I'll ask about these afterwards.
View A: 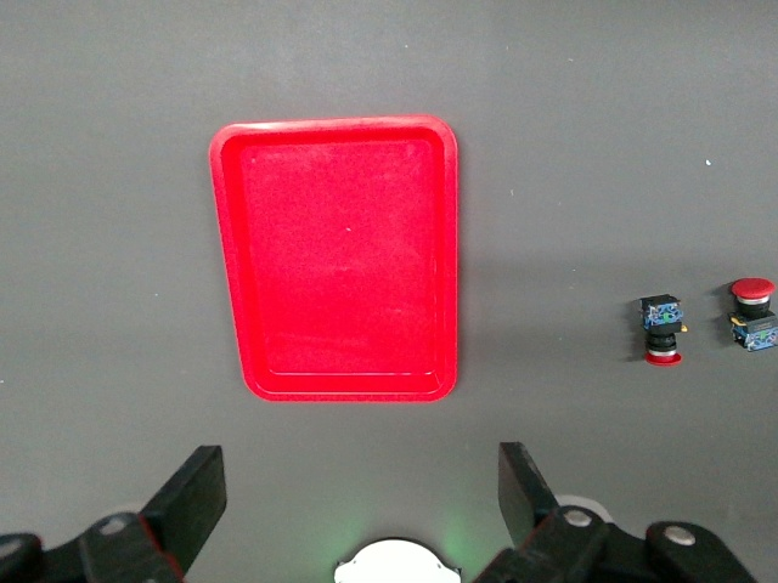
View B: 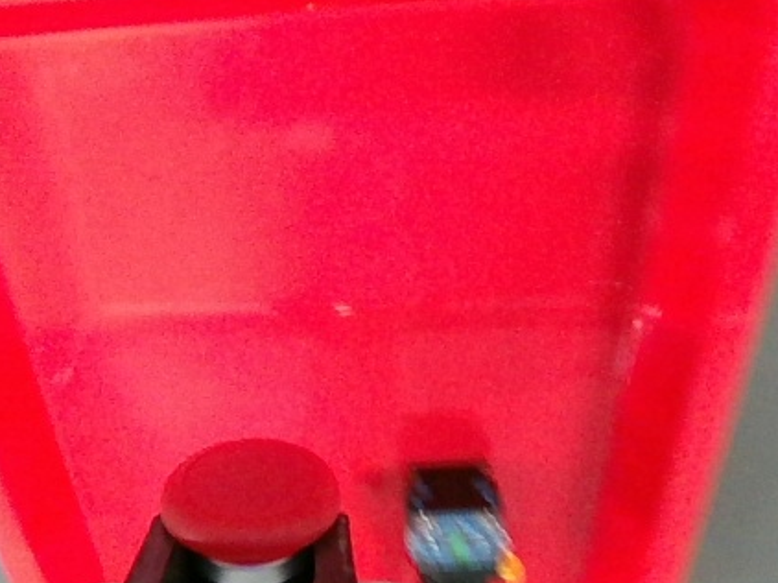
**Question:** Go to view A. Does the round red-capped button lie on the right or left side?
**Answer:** right

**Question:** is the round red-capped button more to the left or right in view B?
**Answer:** left

